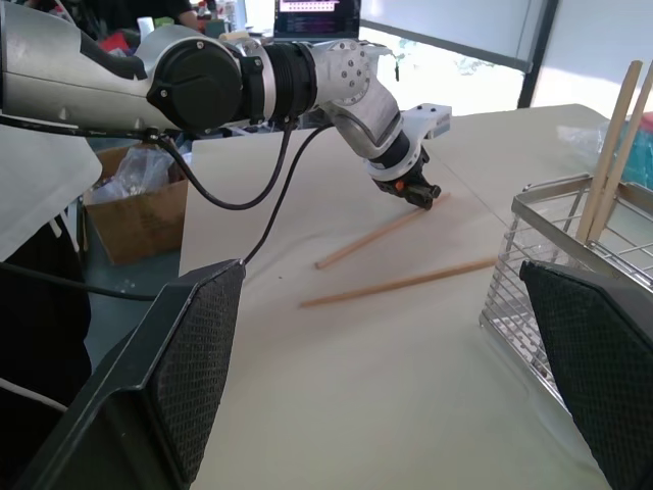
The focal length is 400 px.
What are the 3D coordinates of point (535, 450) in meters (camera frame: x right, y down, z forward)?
(0.150, 0.144, 0.280)

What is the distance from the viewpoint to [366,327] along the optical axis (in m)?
0.373

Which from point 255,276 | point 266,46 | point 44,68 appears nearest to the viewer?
point 44,68

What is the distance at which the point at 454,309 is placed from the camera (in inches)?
15.26

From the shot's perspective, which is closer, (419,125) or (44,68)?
(44,68)

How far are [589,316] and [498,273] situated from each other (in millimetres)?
282

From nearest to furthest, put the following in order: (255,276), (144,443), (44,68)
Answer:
1. (144,443)
2. (44,68)
3. (255,276)

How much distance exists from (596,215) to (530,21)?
1.008 metres

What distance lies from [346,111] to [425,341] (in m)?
0.230

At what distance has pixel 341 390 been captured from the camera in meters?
0.322

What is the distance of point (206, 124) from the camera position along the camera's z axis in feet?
0.977

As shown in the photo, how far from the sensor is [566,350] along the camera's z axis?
8.1 centimetres

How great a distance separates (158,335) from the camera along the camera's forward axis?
0.064 metres

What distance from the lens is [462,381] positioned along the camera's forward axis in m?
0.326

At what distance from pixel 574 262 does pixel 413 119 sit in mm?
263

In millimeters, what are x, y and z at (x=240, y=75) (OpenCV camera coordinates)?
(-62, -128, 301)

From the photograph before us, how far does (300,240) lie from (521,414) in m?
0.281

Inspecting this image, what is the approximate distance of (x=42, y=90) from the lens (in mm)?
243

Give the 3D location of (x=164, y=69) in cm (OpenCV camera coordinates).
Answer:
(-10.7, -11.9, 27.1)

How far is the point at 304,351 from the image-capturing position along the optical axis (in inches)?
13.91

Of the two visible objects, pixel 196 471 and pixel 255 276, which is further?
pixel 255 276

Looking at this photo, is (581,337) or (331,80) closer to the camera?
(581,337)

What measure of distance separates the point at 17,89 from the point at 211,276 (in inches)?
9.52
